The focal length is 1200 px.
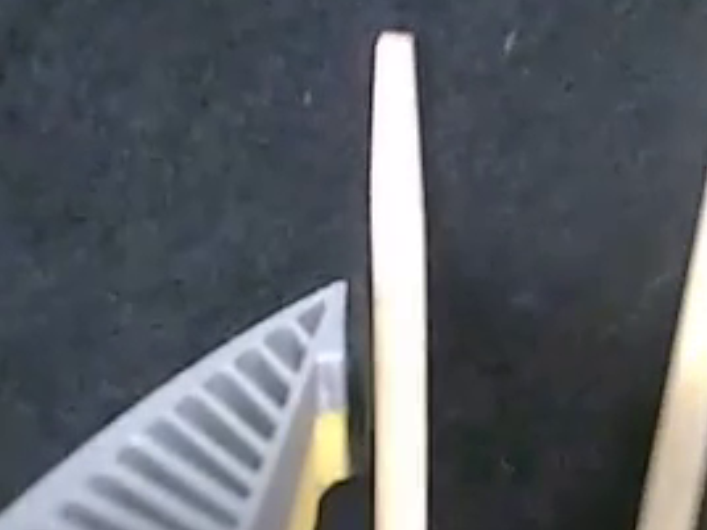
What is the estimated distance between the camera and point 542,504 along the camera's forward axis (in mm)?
143

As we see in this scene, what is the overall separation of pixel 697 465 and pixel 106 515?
0.246 ft

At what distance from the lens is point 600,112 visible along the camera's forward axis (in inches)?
5.26

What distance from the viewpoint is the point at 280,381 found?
0.115m

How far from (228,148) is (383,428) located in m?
0.037

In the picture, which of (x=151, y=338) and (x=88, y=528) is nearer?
(x=88, y=528)

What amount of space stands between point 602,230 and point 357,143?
1.17 inches

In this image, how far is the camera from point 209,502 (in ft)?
0.328

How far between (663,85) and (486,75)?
0.067ft

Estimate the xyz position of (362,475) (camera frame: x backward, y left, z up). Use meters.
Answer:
(-0.141, -0.001, -0.024)

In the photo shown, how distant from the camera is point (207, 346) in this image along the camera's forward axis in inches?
5.38

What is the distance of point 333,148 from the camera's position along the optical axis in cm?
13.3

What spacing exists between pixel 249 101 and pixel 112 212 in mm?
19

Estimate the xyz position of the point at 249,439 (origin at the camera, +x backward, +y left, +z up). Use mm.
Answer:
(-107, 9, -15)

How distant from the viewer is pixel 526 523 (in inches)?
5.63

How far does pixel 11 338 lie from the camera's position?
13.5cm

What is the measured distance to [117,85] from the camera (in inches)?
5.15

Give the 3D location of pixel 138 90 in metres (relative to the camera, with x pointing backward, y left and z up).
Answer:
(-0.131, 0.023, 0.019)

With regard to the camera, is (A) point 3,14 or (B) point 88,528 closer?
(B) point 88,528
